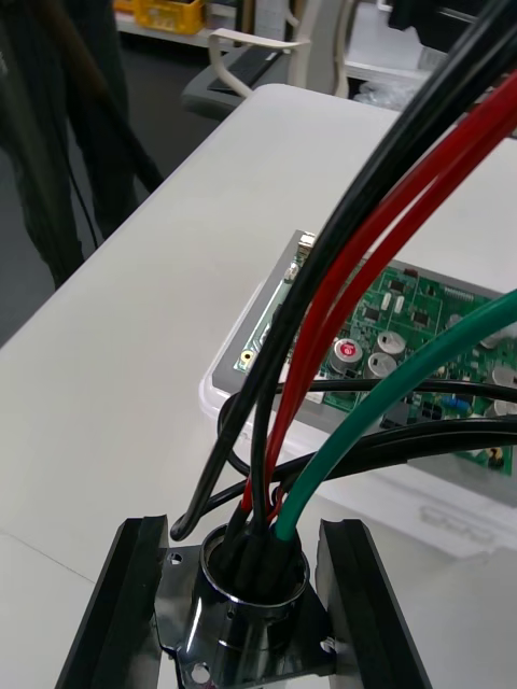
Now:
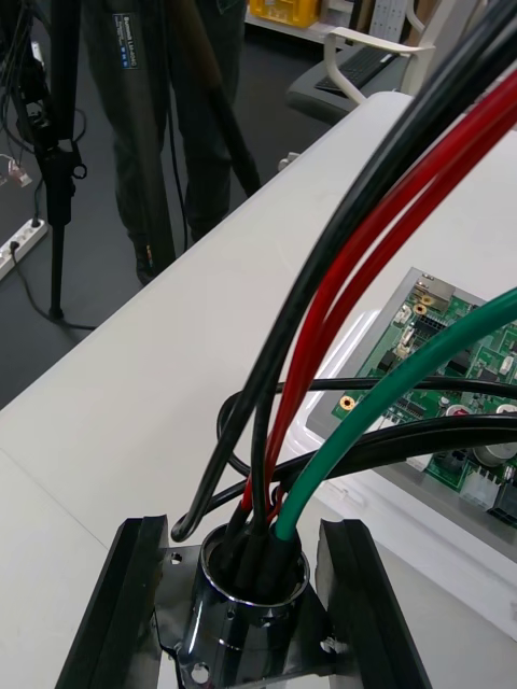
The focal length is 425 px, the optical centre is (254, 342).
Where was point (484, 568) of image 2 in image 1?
[392, 482]
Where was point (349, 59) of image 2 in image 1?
[237, 60]
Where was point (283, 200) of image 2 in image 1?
[183, 194]
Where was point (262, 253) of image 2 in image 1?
[168, 246]
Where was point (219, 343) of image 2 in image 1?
[136, 337]
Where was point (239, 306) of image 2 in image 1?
[152, 298]
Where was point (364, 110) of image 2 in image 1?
[251, 103]
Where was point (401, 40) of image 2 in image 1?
[285, 39]
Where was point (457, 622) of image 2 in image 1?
[388, 545]
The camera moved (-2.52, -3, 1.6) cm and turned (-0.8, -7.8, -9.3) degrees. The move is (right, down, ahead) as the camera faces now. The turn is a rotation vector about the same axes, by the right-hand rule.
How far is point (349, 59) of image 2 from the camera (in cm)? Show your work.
In image 1: (237, 60)
Lens distortion: too large to triangulate
Depth by eye ≈ 143.9 cm
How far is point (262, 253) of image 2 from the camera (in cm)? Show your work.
In image 1: (168, 246)
Lens distortion: small
Corrected for the turn = (168, 246) rotated by (0.8, 7.8, 9.3) degrees = (243, 233)
Shift in y = 233 − 253 = -20 px
Pixels from centre = 233 − 342 = -109 px
Depth = (focal length × move down − pixels from centre × move ahead) / shift = (425 × (-3) − (-109) × 1.6) / (-20) = (-1275 − (-174.4)) / (-20) = -1100.6 / (-20) = 55.0 cm
